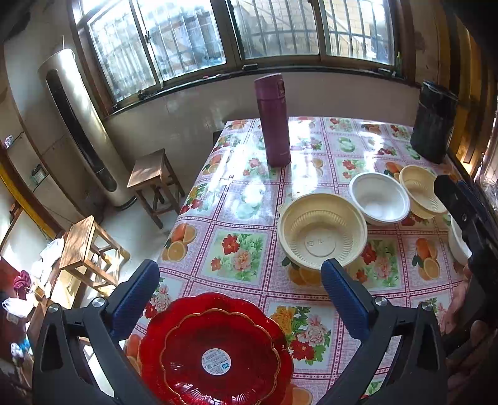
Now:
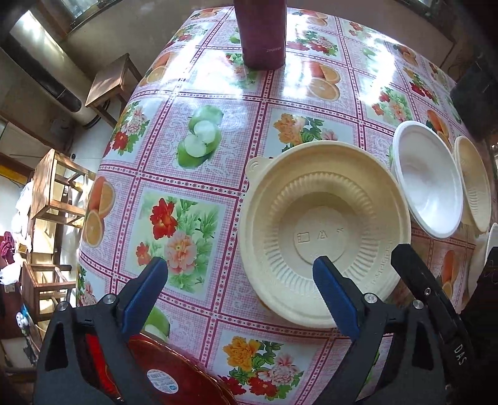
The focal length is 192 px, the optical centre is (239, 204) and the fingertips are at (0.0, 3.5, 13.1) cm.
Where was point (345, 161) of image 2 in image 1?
[326, 202]
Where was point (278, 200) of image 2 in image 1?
[294, 227]
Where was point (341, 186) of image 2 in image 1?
[326, 216]
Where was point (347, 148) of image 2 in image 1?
[326, 194]
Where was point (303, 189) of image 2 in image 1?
[306, 220]
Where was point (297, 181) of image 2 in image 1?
[302, 217]
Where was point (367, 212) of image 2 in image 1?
[343, 226]
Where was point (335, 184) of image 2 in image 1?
[323, 216]
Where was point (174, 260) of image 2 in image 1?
[238, 264]
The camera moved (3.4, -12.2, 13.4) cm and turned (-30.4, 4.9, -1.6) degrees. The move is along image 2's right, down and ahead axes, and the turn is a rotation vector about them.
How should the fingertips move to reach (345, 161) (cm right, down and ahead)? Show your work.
In image 1: (326, 202)
Lens distortion: too large to triangulate
Estimated depth ≈ 13.0 cm
Right of the camera ≈ 8.2 cm
Down from the camera ≈ -3.3 cm
From the fingertips = (right, down, depth) - fingertips = (8.2, -3.3, 13.0) - (0.0, 3.5, 13.1) = (8.2, -6.8, -0.1) cm
Between the fingers? no
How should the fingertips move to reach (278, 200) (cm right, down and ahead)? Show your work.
In image 1: (294, 227)
Lens distortion: small
With the camera's turn undone = (294, 227) rotated by (30.4, -4.9, 1.6) degrees = (281, 122)
Disparity in y = 122 - 200 = -78 px
Pixels from centre = 122 - 204 = -82 px
Depth = (focal length · move down - pixels from centre · move ahead) / disparity = (192 · (-12.2) - (-82) · 13.4) / (-78) = (-2342.4 - (-1098.8)) / (-78) = -1243.6 / (-78) = 15.9 cm
Right of the camera = (x - centre x) · depth / focal length = (278 - 239) · 15.9 / 192 = 3.2 cm
Down from the camera = (y - centre y) · depth / focal length = (200 - 204) · 15.9 / 192 = -0.3 cm
From the fingertips = (right, down, depth) - fingertips = (3.2, -0.3, 15.9) - (0.0, 3.5, 13.1) = (3.2, -3.8, 2.8) cm
Between the fingers? no
